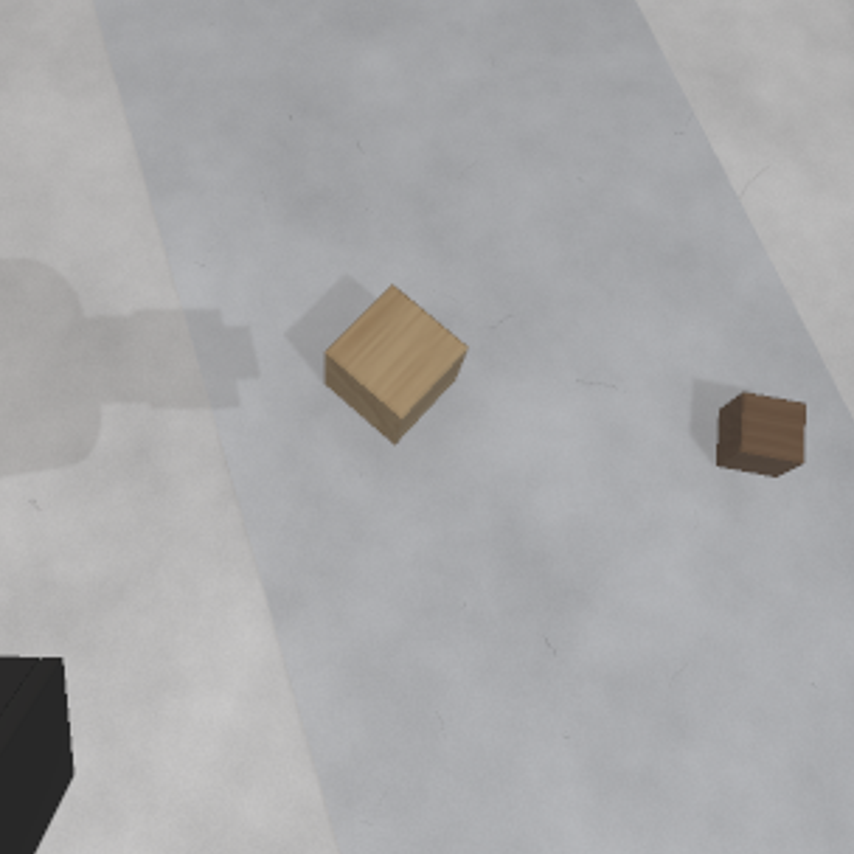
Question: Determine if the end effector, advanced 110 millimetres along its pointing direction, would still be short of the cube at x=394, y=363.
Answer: Yes.

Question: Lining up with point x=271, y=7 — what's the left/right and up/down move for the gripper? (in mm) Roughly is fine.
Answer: Left 55 millimetres / up 115 millimetres.

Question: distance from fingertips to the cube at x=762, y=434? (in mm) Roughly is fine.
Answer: 229 millimetres.

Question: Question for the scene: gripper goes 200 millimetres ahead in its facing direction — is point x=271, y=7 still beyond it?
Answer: Yes.

